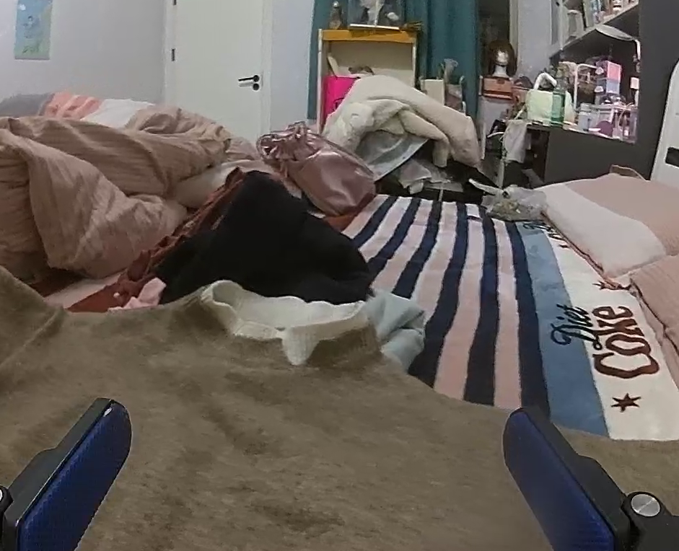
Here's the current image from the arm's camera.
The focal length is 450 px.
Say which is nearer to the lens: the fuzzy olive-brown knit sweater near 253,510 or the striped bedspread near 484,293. fuzzy olive-brown knit sweater
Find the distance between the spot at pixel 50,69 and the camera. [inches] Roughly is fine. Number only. 83
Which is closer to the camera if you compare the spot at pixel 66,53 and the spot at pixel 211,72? spot at pixel 66,53
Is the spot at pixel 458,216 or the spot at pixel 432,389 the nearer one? spot at pixel 432,389
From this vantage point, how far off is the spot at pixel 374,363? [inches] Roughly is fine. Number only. 17
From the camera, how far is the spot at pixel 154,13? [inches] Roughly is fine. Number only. 115
